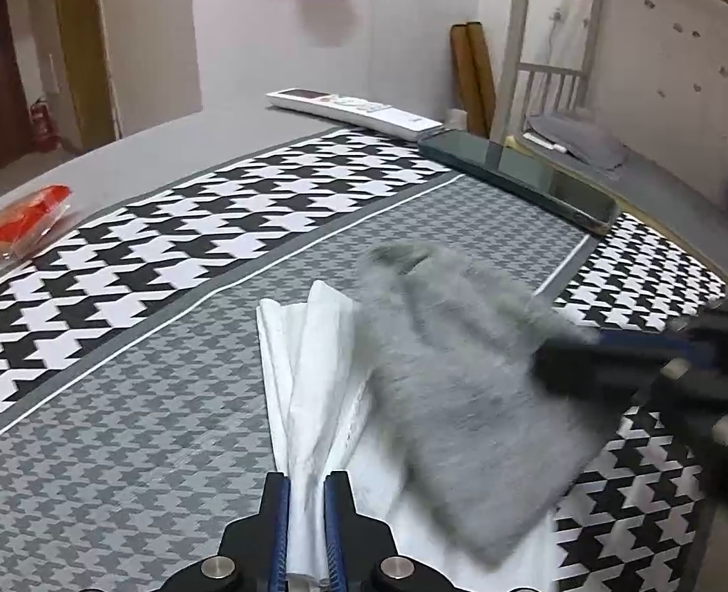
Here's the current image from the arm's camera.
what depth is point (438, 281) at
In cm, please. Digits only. 15.3
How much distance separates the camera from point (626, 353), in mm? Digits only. 108
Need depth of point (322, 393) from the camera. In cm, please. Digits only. 13.9
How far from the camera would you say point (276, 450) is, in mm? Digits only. 130
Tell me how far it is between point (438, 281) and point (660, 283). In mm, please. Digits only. 210
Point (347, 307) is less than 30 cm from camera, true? yes
